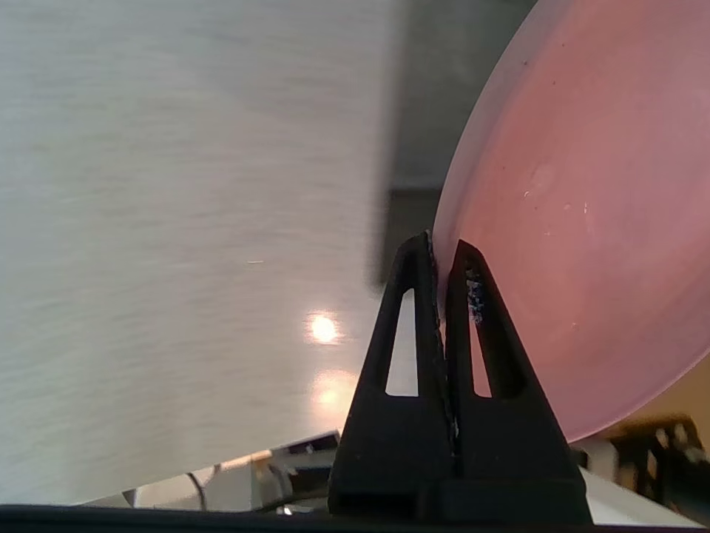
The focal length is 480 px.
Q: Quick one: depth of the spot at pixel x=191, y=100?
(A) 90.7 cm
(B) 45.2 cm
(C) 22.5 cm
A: C
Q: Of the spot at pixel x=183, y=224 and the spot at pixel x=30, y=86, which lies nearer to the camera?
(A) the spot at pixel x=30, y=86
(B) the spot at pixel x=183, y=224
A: A
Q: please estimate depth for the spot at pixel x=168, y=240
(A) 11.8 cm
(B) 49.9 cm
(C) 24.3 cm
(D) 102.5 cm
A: C
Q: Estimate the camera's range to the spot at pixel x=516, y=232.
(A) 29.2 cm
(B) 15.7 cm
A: B
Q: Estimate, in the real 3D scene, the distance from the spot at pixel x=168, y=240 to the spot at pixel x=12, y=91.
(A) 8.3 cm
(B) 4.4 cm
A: A
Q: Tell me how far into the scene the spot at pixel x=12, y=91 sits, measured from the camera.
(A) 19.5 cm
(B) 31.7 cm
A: A
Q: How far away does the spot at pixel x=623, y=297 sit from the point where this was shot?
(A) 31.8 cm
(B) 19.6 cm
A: B
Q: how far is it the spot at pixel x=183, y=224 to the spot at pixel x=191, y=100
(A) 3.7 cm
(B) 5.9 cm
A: B
